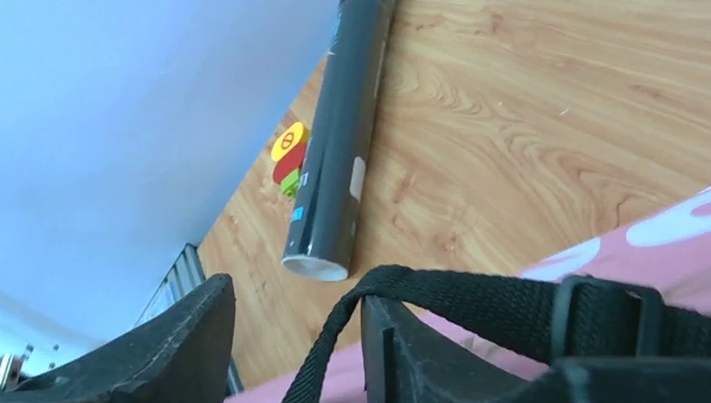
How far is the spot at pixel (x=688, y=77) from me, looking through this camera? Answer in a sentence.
The spot at pixel (x=688, y=77) sits 0.350 m from the camera.
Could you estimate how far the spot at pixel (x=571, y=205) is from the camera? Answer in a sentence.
The distance between the lens and the spot at pixel (x=571, y=205) is 0.369 m.
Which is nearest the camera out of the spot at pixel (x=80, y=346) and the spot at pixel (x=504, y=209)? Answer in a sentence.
Weighing the spot at pixel (x=80, y=346) against the spot at pixel (x=504, y=209) for camera distance, the nearer is the spot at pixel (x=504, y=209).
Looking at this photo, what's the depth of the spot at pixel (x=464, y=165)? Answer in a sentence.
The depth of the spot at pixel (x=464, y=165) is 0.459 m.
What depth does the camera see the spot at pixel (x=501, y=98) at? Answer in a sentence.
The spot at pixel (x=501, y=98) has a depth from the camera of 0.462 m.
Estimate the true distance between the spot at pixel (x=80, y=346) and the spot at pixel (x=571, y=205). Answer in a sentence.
distance from the spot at pixel (x=80, y=346) to the spot at pixel (x=571, y=205) is roughly 0.476 m
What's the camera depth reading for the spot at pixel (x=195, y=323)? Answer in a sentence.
The spot at pixel (x=195, y=323) is at a depth of 0.107 m.
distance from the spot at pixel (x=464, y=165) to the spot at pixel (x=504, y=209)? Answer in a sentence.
A straight line from the spot at pixel (x=464, y=165) to the spot at pixel (x=504, y=209) would be 0.067 m long.
